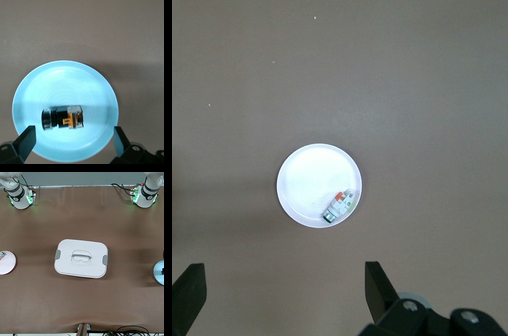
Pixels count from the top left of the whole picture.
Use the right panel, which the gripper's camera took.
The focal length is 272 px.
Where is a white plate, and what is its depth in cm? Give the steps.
Pixel: (305, 182)
Opposite edges: (276, 185), (362, 185)
Size in pixels = 362 − 276 = 86 px
Real size ≈ 18.7 cm
Depth = focal length × real size ÷ size in pixels = 272 × 18.7 ÷ 86 = 59.1 cm
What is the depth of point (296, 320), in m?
0.633
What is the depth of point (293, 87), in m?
0.587
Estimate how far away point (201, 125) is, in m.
0.595
